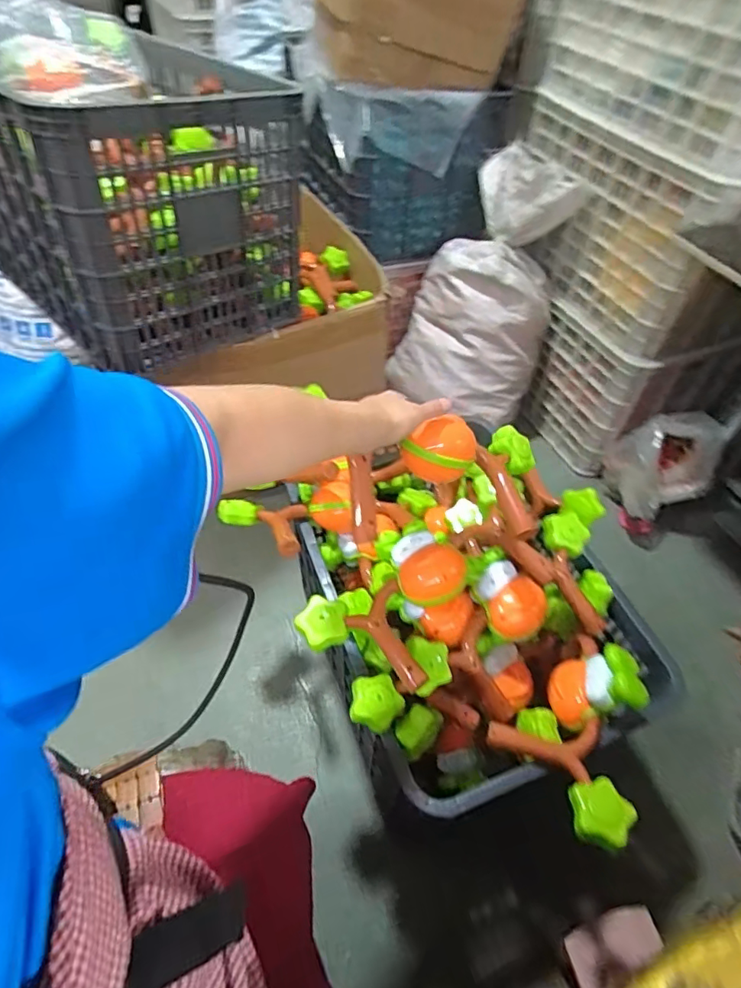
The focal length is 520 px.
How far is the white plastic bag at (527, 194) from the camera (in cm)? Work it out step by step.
Edges: (483, 163), (569, 220)
Actual size: about 25.9 cm
Size in pixels = sqrt((569 - 483)^2 + (220 - 163)^2) = 103 px
Distance from the camera = focal length * actual size / size in pixels = 520 * 25.9 / 103 = 130.8 cm
